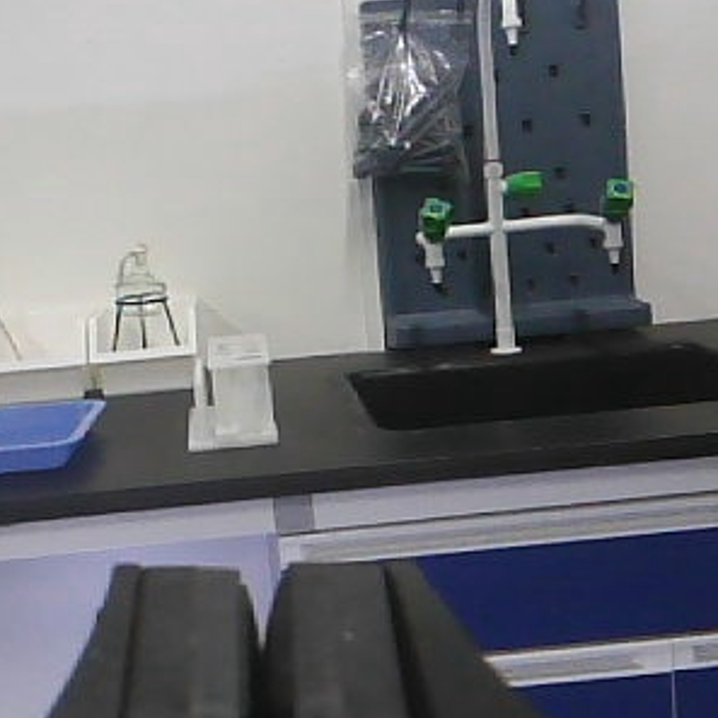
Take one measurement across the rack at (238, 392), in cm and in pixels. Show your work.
True size ≈ 8.7 cm
Edges: (197, 392), (271, 392)
Apparent size = 271 − 197 = 74 px
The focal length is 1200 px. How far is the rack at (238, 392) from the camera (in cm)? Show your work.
Depth = focal length × true size / apparent size = 1200 × 8.7 / 74 = 141.1 cm
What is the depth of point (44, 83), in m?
1.86
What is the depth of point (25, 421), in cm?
150.5
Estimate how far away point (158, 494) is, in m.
1.18
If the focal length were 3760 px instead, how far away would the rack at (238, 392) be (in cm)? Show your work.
Depth = focal length × true size / apparent size = 3760 × 8.7 / 74 = 442.1 cm
